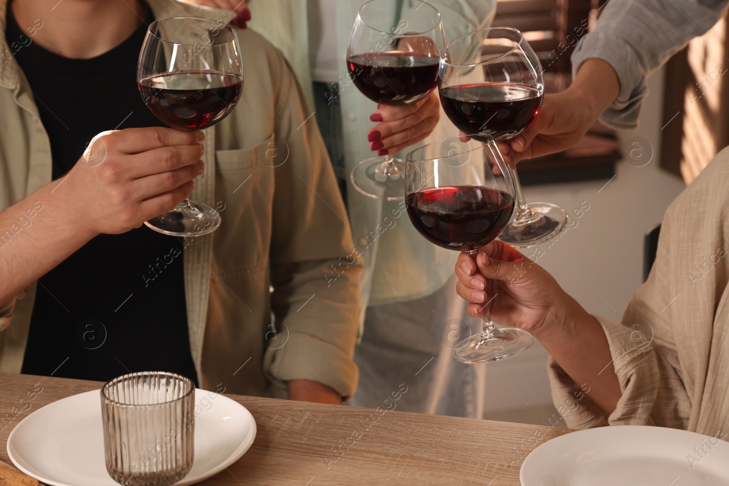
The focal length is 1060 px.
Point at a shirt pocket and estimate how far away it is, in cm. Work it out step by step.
Position in the image: (245, 206)
Edges: (239, 269), (249, 148)
Apparent span = sqrt((249 - 239)^2 + (269 - 148)^2) = 121 px
Physical span ≈ 15.2 cm
Distance from the camera = focal length * physical span / apparent span = 1060 * 15.2 / 121 = 133.2 cm
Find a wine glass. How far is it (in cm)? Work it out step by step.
Position in the image: (464, 220)
Edges: (447, 139), (495, 360)
Apparent span = sqrt((495 - 447)^2 + (360 - 139)^2) = 226 px
Physical span ≈ 19.6 cm
Distance from the camera = focal length * physical span / apparent span = 1060 * 19.6 / 226 = 91.9 cm
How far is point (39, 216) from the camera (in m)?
1.078
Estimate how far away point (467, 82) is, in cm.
98.4
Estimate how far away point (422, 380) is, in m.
1.822
